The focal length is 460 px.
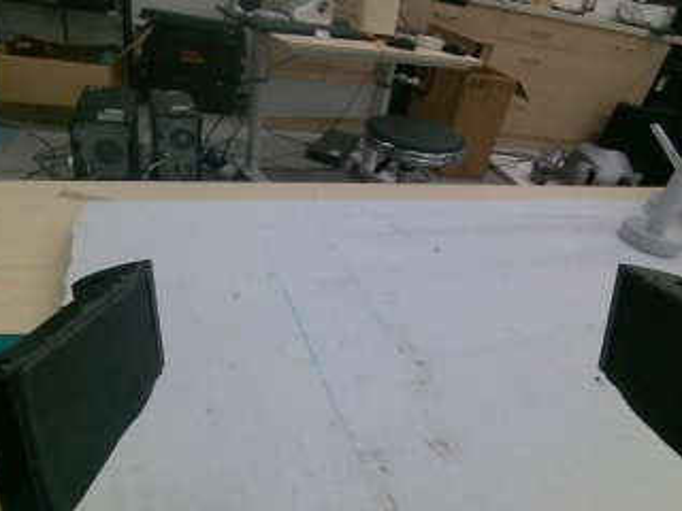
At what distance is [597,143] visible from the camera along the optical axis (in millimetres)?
3090

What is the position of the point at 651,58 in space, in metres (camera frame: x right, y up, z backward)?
(1.905, 1.212, -2.844)

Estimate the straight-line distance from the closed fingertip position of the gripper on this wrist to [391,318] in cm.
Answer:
19.8

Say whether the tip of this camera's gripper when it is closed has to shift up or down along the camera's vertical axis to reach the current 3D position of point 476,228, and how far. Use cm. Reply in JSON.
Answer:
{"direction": "up", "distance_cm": 3.3}

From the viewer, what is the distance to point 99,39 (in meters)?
2.595

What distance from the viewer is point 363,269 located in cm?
35.1

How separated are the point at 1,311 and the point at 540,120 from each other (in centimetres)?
312.3

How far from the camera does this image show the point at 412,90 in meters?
2.648

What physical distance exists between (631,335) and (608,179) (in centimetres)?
265.9

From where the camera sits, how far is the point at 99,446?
68mm

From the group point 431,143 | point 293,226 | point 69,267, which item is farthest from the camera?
point 431,143

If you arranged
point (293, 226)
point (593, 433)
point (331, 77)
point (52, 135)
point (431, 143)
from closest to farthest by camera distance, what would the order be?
point (593, 433) < point (293, 226) < point (431, 143) < point (52, 135) < point (331, 77)

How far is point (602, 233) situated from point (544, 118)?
273.1cm

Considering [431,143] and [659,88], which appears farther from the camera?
[659,88]

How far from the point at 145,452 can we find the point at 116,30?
9.773 feet

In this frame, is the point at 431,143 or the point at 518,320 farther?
the point at 431,143

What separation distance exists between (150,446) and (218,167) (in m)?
1.909

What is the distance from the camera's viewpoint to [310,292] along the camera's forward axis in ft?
1.035

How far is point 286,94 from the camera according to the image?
94.61 inches

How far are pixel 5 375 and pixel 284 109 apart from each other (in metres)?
2.546

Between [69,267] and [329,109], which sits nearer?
[69,267]

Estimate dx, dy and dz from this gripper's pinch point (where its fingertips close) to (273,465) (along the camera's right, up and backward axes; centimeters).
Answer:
(-3.8, -8.5, -8.9)

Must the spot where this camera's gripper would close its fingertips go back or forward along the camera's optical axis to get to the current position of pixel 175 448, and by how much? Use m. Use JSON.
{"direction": "forward", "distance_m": 0.088}

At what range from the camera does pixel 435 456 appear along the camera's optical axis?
22.1cm

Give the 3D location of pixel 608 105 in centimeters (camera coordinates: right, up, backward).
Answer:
(170.6, 95.9, -295.3)

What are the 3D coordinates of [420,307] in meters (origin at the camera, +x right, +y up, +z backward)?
(0.055, -0.036, -0.322)

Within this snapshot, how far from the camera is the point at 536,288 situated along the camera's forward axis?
0.371 metres
